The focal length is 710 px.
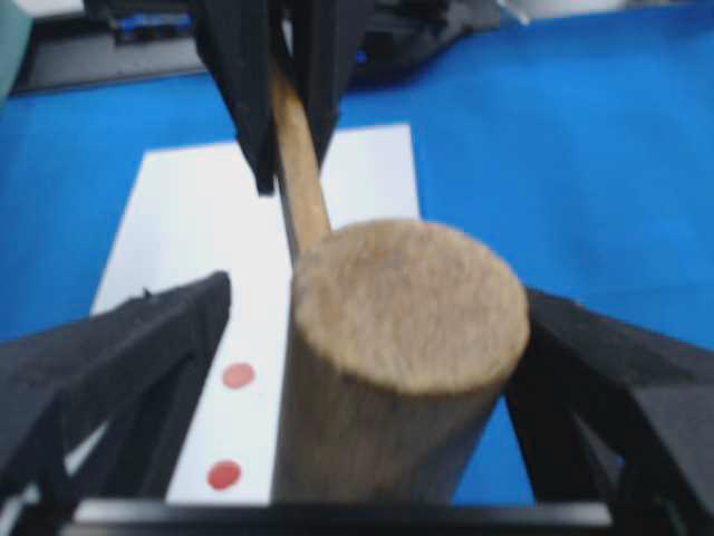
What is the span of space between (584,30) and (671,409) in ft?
2.209

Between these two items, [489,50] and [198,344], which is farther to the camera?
[489,50]

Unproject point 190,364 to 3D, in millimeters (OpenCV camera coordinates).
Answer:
(-31, 20, 145)

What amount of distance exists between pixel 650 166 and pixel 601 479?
46.1 centimetres

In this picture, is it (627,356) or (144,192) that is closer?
(627,356)

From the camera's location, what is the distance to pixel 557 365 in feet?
0.376

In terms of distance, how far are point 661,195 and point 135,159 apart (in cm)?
42.9

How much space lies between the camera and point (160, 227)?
21.58 inches

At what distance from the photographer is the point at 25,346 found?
0.109 metres

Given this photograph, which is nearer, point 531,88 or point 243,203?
point 243,203

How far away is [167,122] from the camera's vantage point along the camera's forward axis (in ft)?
2.177

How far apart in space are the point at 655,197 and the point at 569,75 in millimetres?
177

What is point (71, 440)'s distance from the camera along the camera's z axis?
95mm

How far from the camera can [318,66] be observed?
0.223m

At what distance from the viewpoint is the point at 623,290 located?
0.447 m

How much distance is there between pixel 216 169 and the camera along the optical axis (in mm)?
595

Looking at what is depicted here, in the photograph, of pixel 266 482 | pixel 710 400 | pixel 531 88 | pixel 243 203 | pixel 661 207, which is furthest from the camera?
pixel 531 88

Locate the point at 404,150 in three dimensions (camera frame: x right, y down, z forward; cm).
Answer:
(4.9, -9.5, 58.2)

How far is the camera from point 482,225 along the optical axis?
0.507 metres

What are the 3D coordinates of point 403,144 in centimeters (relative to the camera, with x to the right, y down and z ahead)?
(4.8, -10.0, 58.8)

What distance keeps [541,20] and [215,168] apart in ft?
1.196

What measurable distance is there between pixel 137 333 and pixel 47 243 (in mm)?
480

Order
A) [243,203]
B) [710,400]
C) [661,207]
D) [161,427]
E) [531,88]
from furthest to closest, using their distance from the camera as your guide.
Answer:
[531,88] > [243,203] > [661,207] > [161,427] > [710,400]
